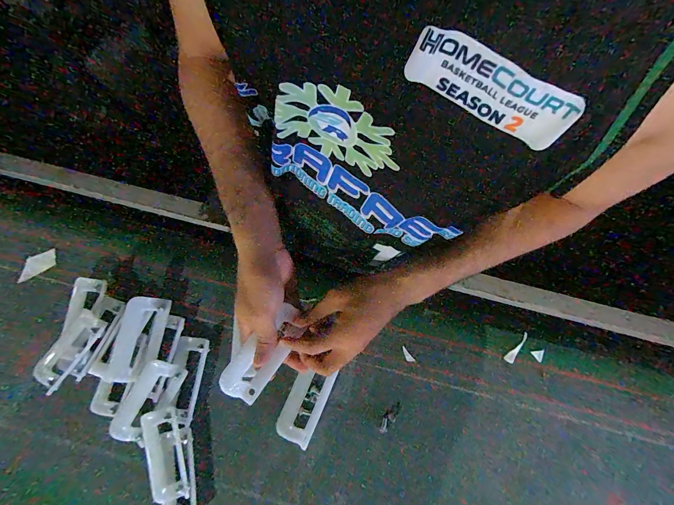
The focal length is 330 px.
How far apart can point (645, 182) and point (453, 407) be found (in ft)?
1.220

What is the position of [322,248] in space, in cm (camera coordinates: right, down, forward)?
(-1.8, -0.4, 39.9)

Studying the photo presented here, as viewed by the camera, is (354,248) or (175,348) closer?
(354,248)

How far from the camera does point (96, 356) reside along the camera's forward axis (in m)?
0.486

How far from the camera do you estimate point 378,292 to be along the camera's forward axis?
38.8cm

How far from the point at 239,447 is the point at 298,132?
0.451m

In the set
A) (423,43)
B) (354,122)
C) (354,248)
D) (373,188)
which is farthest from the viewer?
(354,248)

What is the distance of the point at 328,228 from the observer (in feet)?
1.295

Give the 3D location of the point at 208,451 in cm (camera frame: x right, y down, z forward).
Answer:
(-18.4, 28.7, 47.3)

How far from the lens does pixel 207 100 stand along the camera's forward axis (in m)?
0.363

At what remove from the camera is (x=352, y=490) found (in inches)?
18.66

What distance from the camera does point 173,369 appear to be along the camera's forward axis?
48.2 centimetres

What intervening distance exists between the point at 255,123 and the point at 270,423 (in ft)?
1.387

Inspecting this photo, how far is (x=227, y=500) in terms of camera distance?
469 millimetres

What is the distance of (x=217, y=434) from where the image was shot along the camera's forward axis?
0.481 metres

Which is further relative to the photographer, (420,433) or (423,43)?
(420,433)

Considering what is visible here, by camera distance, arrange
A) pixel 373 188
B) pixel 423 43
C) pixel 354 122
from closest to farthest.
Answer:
pixel 423 43, pixel 354 122, pixel 373 188

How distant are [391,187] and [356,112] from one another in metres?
0.073

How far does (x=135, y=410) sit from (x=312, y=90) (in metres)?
0.487

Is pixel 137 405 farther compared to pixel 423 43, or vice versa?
pixel 137 405

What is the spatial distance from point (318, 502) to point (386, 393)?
178mm

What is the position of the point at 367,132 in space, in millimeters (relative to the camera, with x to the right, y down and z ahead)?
(24, -93, 255)

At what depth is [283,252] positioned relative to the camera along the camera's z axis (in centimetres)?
39.1
